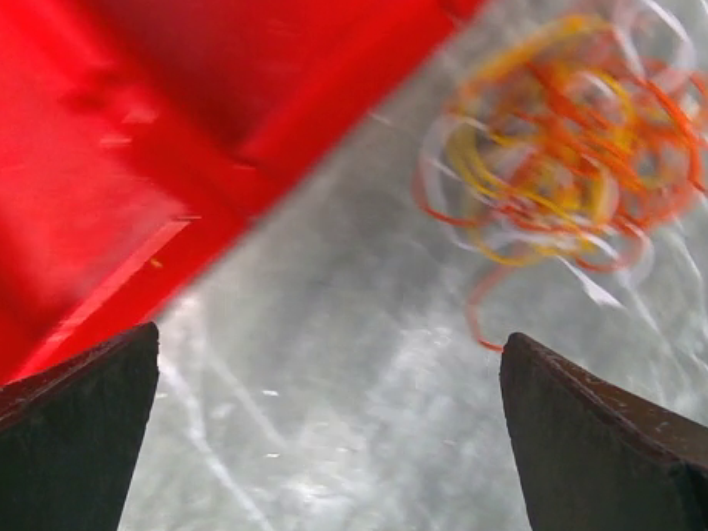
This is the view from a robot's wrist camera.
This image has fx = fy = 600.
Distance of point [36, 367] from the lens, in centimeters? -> 21.9
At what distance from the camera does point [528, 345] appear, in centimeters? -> 12.9
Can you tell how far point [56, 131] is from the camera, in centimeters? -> 25.3
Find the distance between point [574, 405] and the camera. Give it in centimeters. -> 9.8
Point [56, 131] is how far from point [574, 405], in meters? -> 0.238
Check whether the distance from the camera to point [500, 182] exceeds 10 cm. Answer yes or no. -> yes
